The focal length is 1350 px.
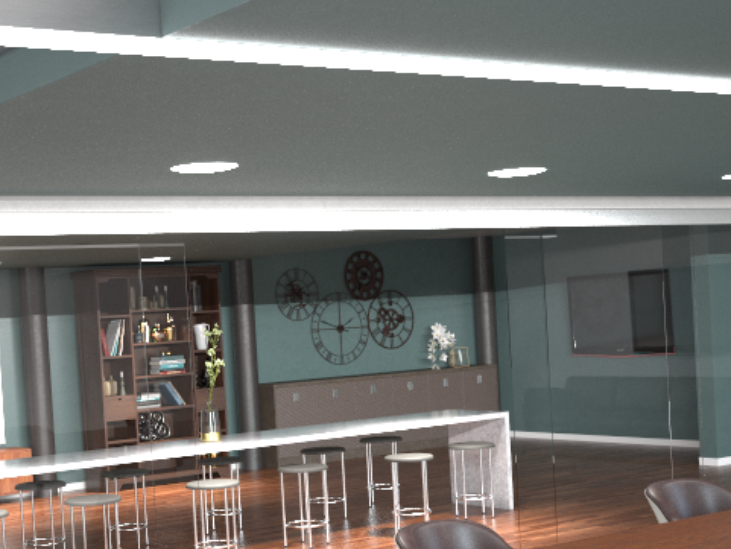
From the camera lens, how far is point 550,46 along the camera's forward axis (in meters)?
3.11

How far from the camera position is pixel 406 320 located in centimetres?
1461

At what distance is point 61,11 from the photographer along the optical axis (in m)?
2.56

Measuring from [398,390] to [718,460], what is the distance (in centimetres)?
581

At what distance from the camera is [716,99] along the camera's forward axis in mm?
4159

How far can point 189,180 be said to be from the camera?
17.7 feet

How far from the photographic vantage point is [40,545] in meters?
5.63

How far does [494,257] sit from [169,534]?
9.54 meters

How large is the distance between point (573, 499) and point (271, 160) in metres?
3.55

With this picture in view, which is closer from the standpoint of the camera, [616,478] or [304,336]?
[616,478]

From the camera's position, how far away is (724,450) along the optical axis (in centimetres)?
848

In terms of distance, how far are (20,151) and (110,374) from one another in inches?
74.4

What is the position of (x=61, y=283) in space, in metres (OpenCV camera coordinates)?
(-1.32, 0.04, 5.77)

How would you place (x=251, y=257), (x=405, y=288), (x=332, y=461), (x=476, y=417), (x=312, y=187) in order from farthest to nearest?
1. (x=405, y=288)
2. (x=332, y=461)
3. (x=251, y=257)
4. (x=476, y=417)
5. (x=312, y=187)

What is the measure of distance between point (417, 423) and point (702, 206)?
234cm

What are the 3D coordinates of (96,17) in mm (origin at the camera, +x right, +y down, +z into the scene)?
(-520, -496, 2606)

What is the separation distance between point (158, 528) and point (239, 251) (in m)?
5.43

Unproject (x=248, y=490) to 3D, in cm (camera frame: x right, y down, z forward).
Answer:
(-100, 185, 1143)

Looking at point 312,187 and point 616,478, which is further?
point 616,478

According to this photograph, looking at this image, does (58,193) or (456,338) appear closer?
(58,193)

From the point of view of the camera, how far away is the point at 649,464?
26.4 feet

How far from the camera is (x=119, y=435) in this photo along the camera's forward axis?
5896mm

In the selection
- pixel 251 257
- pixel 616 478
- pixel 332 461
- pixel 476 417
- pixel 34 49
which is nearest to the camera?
pixel 34 49
